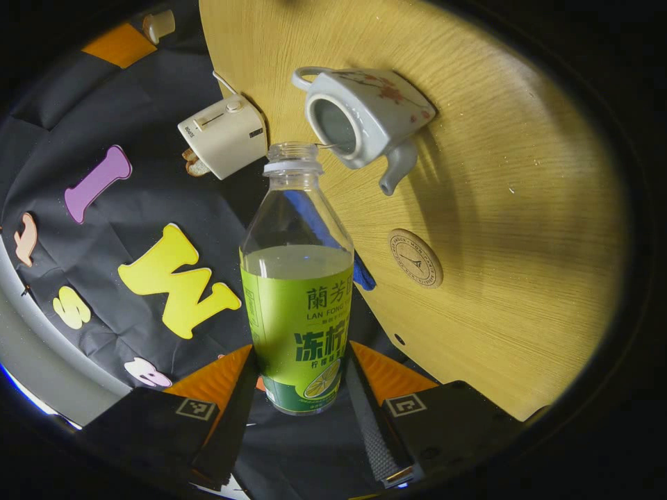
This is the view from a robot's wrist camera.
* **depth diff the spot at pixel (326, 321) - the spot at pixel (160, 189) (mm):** -390
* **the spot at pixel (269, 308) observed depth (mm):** 91
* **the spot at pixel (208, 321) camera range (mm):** 586
